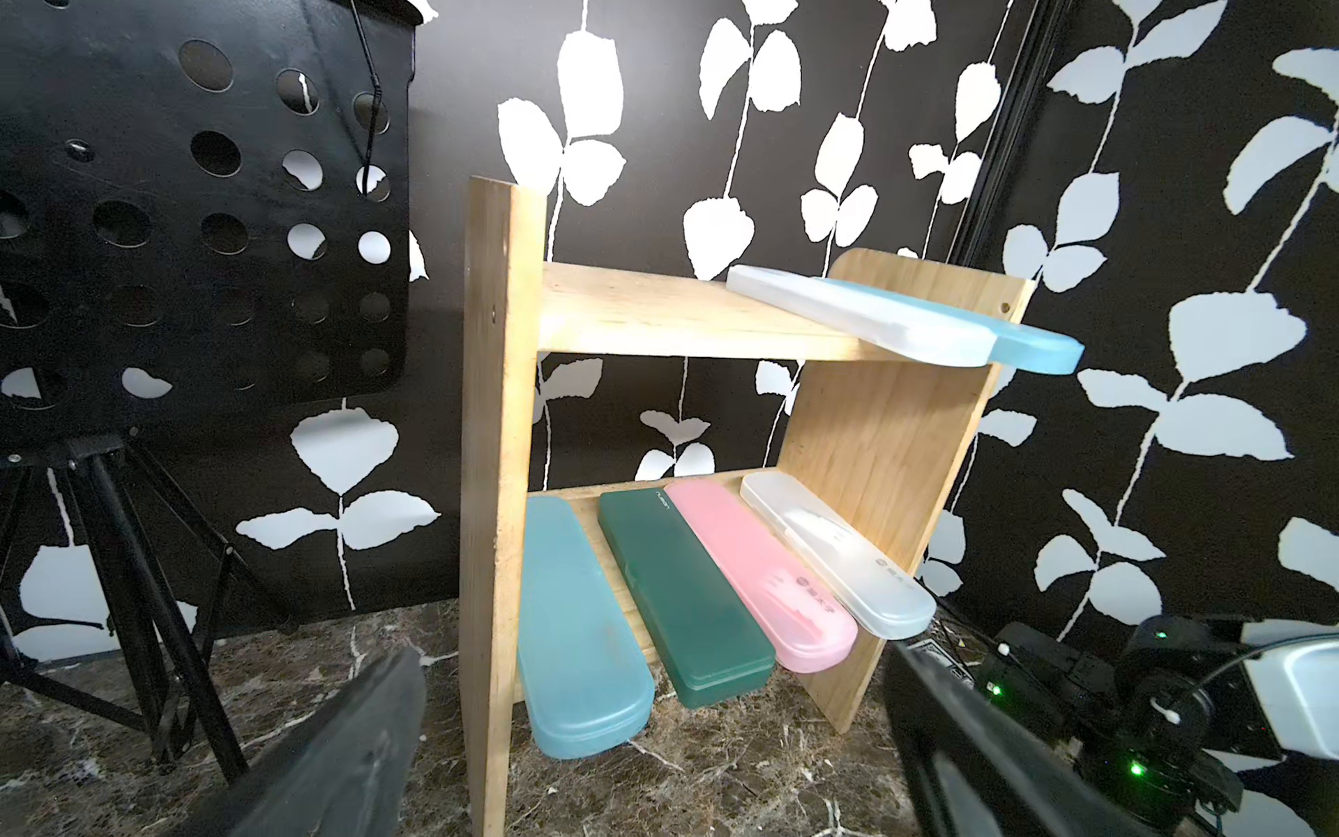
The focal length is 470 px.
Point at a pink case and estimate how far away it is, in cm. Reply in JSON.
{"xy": [788, 600], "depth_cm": 36.8}
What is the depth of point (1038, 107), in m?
0.71
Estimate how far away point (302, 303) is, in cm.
33.6
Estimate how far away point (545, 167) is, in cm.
50.2
